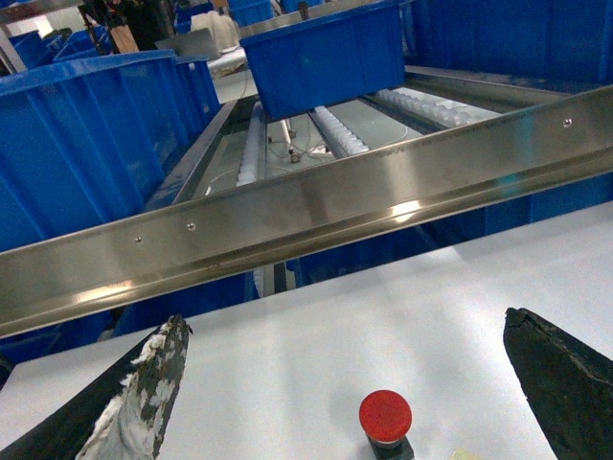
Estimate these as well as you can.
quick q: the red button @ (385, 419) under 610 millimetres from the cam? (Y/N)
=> Y
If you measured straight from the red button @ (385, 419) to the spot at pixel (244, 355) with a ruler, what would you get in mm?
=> approx. 214 millimetres
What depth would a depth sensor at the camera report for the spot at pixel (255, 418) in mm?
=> approx. 381 millimetres
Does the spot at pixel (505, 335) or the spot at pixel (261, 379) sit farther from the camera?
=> the spot at pixel (261, 379)
